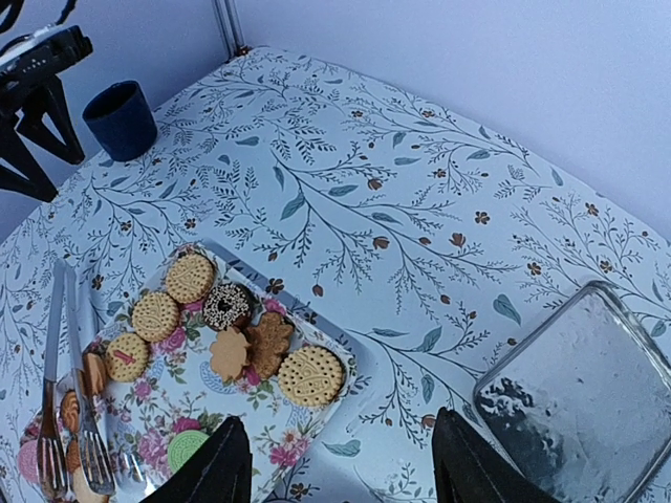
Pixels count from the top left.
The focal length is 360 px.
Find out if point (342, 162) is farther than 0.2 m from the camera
Yes
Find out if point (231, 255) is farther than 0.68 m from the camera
No
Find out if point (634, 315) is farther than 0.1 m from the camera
Yes
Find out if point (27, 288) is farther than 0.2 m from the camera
Yes
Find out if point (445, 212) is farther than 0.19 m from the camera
Yes
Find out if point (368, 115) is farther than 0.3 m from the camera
Yes
